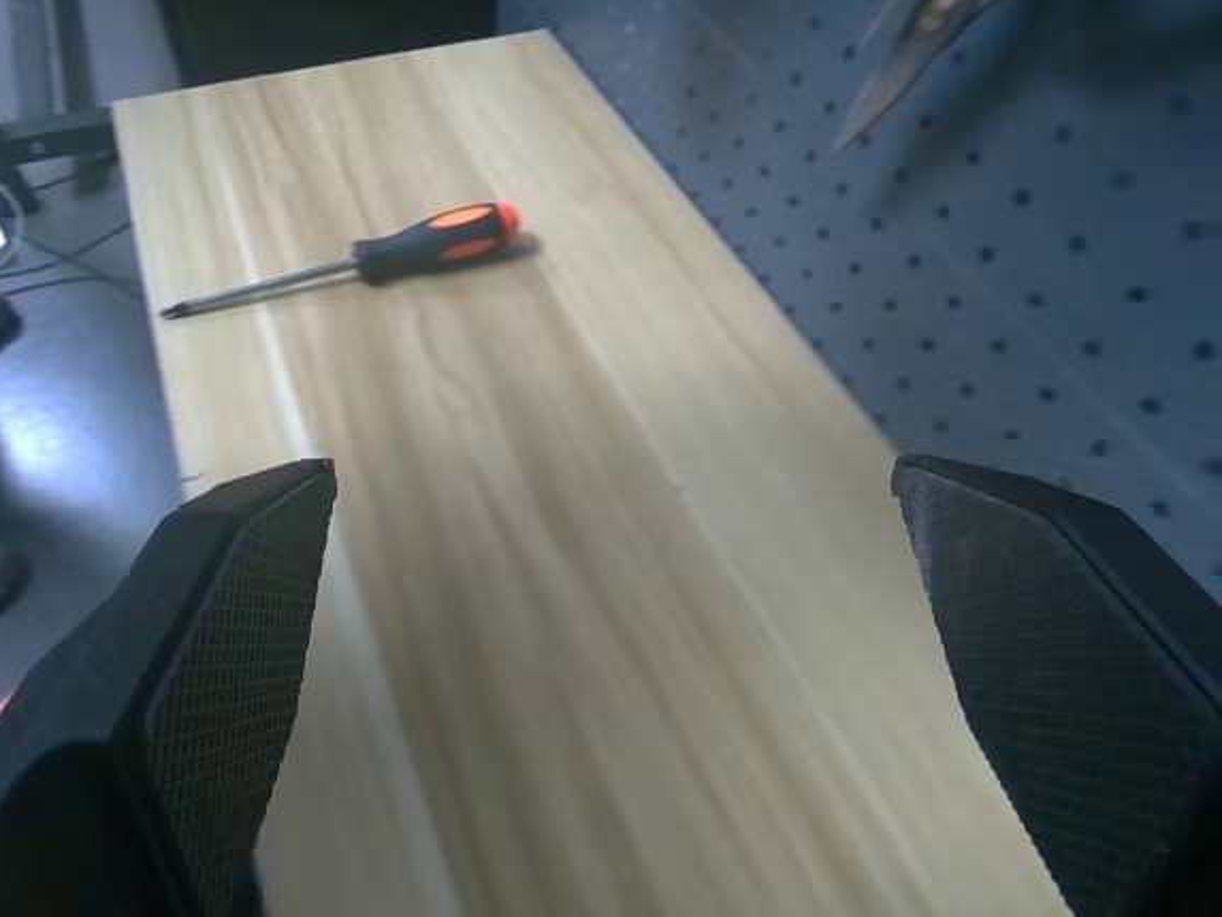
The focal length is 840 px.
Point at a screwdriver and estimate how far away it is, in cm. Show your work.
Position in the image: (465, 235)
Edges: (168, 307), (518, 223)
Size in pixels = sqrt((518 - 168)^2 + (307 - 223)^2) = 360 px
Real size ≈ 18.4 cm
Distance = focal length * real size / size in pixels = 840 * 18.4 / 360 = 42.9 cm
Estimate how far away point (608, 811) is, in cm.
29.0
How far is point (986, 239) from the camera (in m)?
0.325
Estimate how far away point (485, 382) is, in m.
0.407
